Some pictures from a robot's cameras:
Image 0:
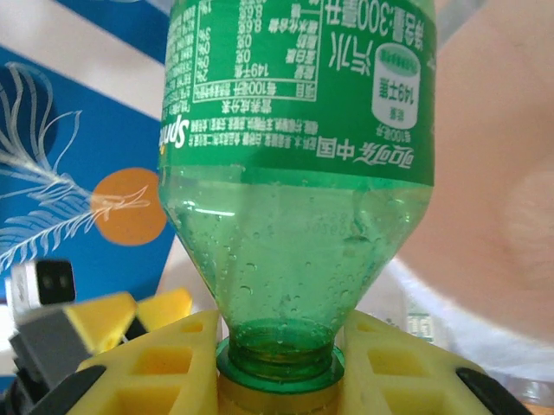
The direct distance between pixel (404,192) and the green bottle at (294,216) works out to 2.3 centimeters.
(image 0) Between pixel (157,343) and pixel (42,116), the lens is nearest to pixel (157,343).
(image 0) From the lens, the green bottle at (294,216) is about 6.2 centimeters away.
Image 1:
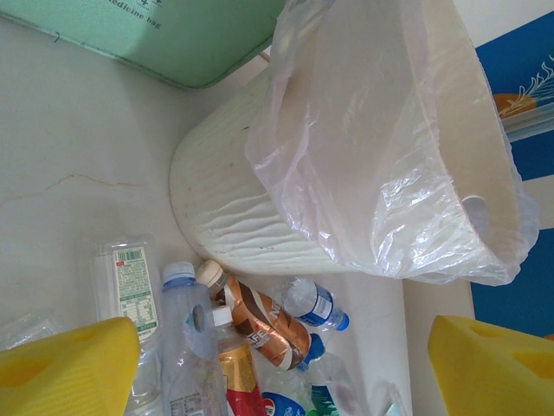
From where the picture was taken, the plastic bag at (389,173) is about 19.4 centimeters away.
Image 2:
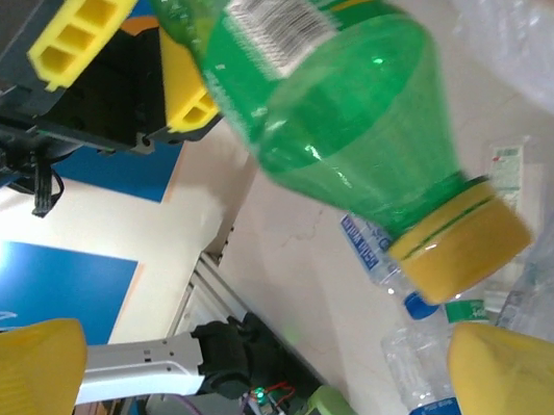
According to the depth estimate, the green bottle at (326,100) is 9.7 centimeters from the camera.
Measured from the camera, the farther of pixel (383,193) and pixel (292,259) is pixel (292,259).
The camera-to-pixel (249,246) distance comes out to 74.1 centimeters.
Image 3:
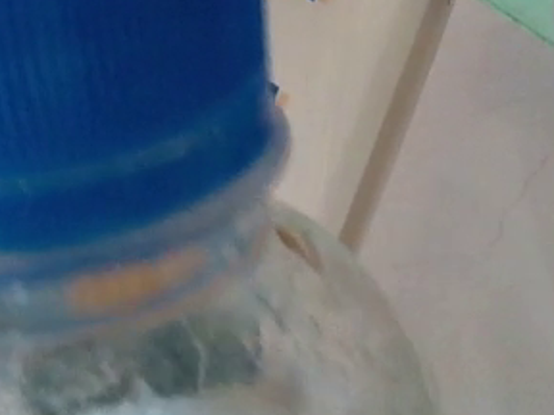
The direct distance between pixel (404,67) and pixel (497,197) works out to 28.2 centimeters.
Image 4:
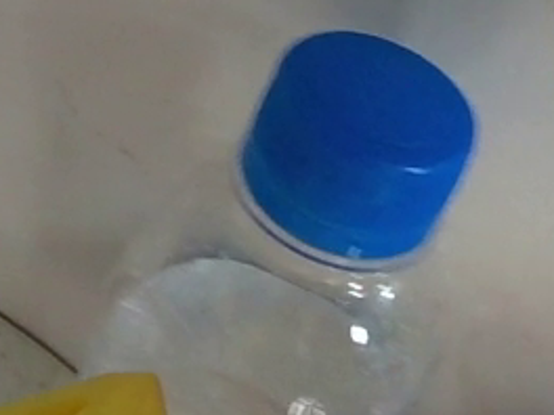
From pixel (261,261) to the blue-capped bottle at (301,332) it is 1.2 centimeters.
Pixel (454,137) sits 10.5 centimeters from the camera.
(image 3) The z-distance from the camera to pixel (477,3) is 81.9 centimeters.
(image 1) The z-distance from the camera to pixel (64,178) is 32.0 centimeters.
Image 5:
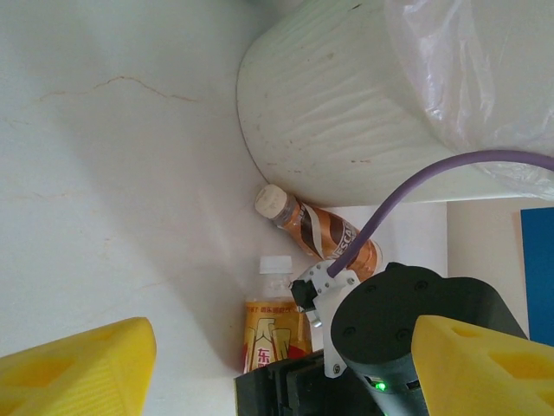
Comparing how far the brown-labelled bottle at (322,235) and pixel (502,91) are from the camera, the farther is the brown-labelled bottle at (322,235).
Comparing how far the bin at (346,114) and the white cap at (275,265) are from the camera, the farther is the white cap.
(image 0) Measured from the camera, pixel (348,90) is 6.1 centimeters away.
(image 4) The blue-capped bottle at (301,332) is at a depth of 12.3 centimeters.
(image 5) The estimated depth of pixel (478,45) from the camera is 15.5 centimeters.
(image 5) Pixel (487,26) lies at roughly 15.1 centimeters from the camera.
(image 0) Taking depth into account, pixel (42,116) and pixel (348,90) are 67.6 centimeters apart.
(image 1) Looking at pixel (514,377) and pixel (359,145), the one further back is pixel (359,145).
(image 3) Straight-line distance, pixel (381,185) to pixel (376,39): 18.4 centimeters.
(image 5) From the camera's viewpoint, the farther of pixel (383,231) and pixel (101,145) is pixel (383,231).
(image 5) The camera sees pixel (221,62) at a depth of 34.1 centimeters.
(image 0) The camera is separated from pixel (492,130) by 33.5 centimeters.
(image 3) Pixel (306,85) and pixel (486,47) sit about 19.8 centimeters from each other.
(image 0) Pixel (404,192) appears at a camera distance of 6.8 centimeters.
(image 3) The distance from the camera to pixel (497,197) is 68.9 centimeters.
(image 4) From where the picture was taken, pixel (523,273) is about 15.6 centimeters away.
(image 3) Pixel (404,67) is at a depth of 91.8 centimeters.
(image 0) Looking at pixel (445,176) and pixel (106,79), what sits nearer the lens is pixel (445,176).
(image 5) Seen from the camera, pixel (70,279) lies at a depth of 22.9 centimeters.
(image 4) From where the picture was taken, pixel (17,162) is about 18.6 centimeters away.
